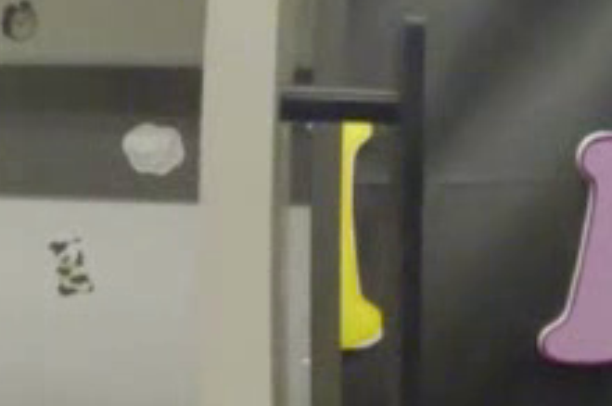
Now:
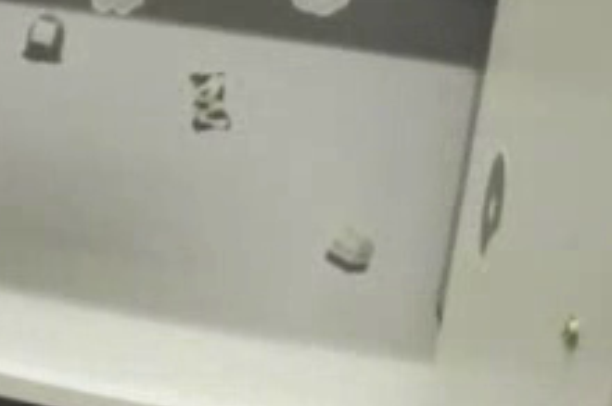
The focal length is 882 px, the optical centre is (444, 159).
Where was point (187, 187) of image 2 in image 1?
[62, 350]
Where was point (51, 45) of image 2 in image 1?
out of view
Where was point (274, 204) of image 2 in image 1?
[141, 358]
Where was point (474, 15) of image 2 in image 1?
[299, 152]
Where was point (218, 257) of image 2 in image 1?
out of view
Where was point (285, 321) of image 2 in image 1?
out of view
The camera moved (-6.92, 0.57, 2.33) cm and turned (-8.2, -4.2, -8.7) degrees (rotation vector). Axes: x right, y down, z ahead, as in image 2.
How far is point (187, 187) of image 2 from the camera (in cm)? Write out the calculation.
In image 1: (62, 350)
Lens distortion: too large to triangulate
Estimated depth ≈ 60.0 cm
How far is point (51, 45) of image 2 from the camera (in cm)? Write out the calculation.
In image 1: out of view, so can't triangulate
Estimated depth ≈ 57.7 cm
